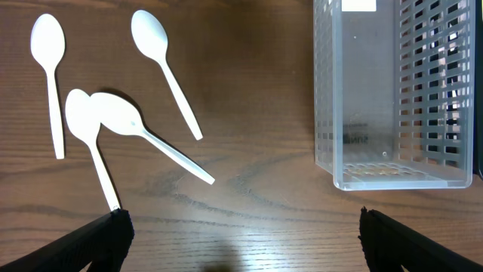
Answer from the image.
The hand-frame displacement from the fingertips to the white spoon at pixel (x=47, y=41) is 23 centimeters left, 5 centimeters up and 23 centimeters forward.
